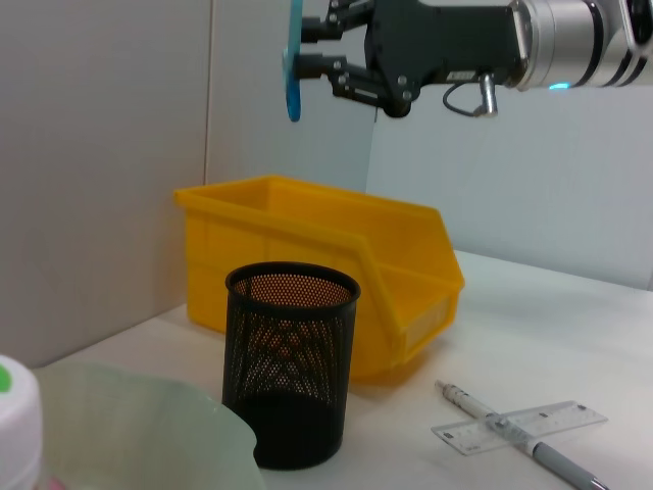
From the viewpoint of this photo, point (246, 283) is 41 centimeters away.
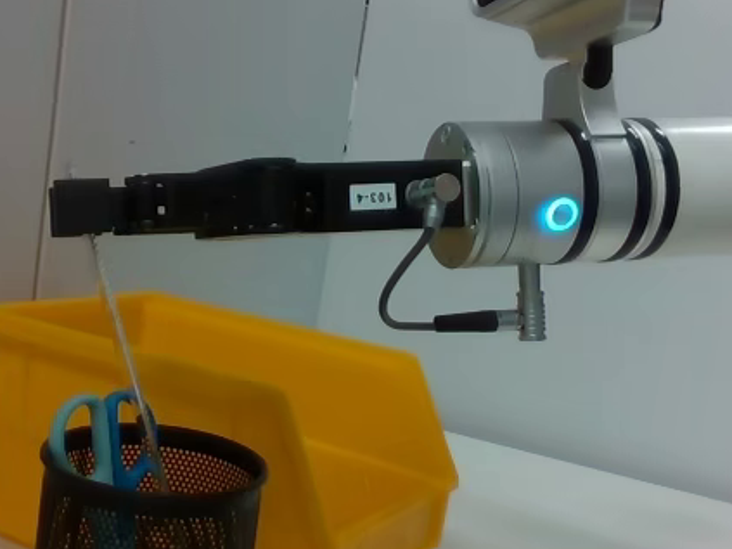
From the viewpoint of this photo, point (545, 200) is 41 centimeters away.
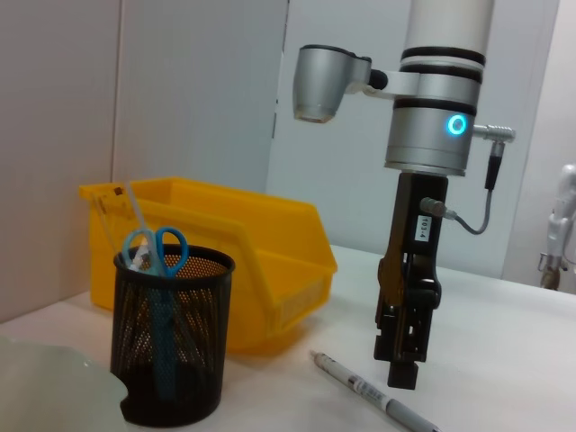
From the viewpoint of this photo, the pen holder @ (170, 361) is 36 centimeters away.
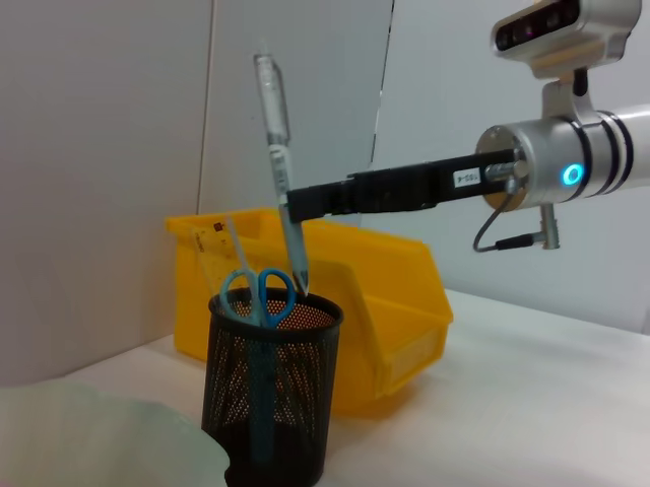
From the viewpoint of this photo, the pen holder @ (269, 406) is 35 centimeters away.
